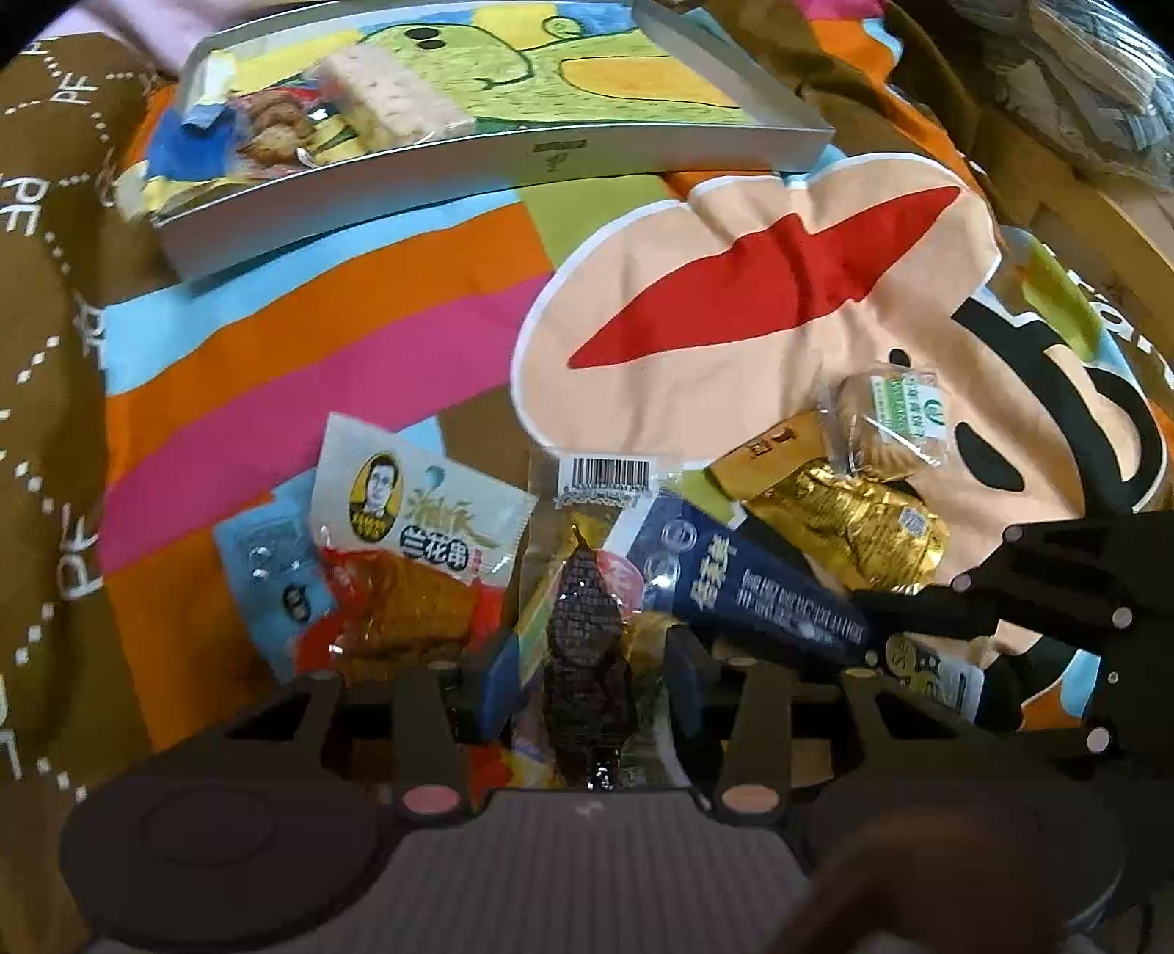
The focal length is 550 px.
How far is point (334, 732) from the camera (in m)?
0.077
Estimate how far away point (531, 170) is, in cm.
19.9
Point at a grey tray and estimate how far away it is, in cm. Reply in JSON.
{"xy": [514, 160], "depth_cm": 18.8}
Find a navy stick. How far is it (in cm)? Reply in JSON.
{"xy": [748, 595], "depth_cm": 17.4}
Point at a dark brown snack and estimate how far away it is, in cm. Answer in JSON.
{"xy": [587, 638], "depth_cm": 15.8}
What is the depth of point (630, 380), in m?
0.207
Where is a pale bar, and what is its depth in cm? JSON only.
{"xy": [388, 96], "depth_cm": 17.9}
